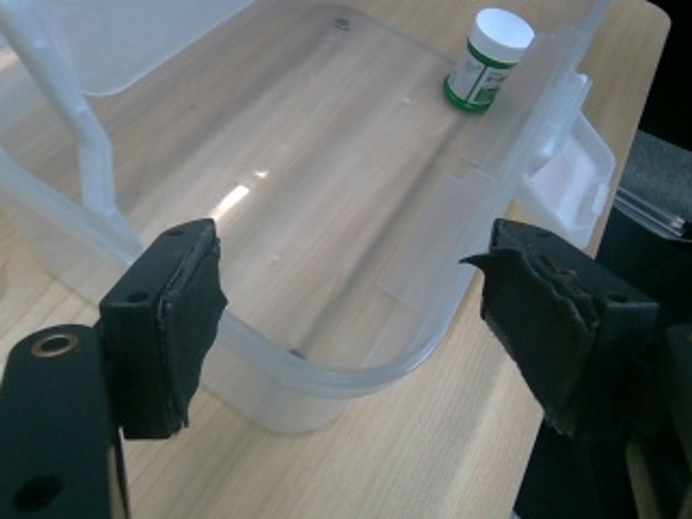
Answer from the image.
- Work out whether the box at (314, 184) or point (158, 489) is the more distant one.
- The box at (314, 184) is further away.
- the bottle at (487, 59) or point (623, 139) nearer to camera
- The bottle at (487, 59) is closer to the camera.
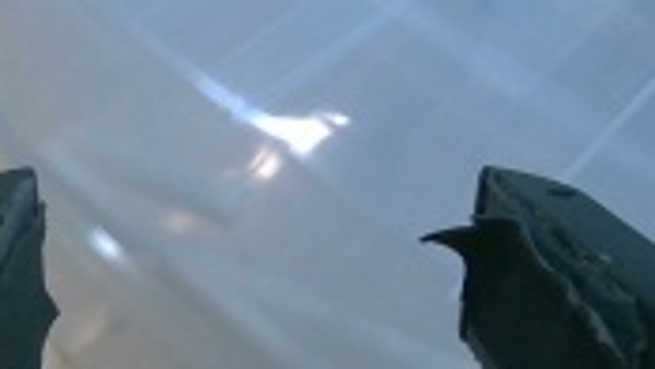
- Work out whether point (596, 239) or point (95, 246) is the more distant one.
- Point (95, 246) is further away.
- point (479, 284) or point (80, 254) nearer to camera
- Point (479, 284) is closer to the camera.
